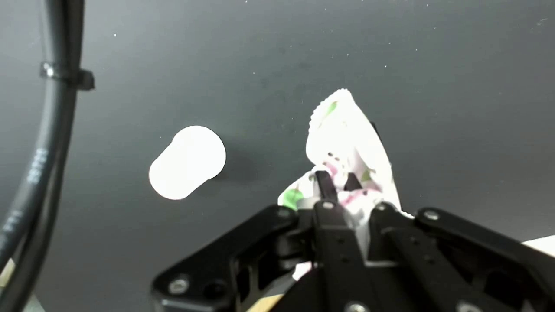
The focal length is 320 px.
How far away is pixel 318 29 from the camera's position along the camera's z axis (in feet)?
1.454

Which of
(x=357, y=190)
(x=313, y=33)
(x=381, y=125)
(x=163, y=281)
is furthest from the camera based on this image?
(x=381, y=125)

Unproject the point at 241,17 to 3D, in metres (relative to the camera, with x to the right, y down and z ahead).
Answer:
(-0.053, -0.197, 0.446)

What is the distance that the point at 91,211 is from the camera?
561 mm

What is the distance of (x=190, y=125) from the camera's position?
498 mm

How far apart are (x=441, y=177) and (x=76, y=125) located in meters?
0.586

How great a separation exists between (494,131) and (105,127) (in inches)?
23.49

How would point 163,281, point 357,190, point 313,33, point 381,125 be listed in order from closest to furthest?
point 163,281 < point 357,190 < point 313,33 < point 381,125

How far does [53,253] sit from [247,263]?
663mm

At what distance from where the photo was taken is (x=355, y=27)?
439 millimetres

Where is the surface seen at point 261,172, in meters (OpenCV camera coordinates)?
(-0.029, 0.024, 0.513)

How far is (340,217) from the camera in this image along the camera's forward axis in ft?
0.393

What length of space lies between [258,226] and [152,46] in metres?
0.439

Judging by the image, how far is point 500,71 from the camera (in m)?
0.444

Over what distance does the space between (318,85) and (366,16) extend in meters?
0.111

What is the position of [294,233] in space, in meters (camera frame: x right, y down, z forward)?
(0.006, 0.029, 0.119)

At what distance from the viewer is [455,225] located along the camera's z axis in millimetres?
114

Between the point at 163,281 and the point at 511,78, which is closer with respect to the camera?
the point at 163,281

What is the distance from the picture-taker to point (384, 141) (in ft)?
1.591

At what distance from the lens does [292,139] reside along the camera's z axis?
493 millimetres

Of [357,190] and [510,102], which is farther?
[510,102]

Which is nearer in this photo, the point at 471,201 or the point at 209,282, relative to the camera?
the point at 209,282

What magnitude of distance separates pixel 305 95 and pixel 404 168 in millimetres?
192
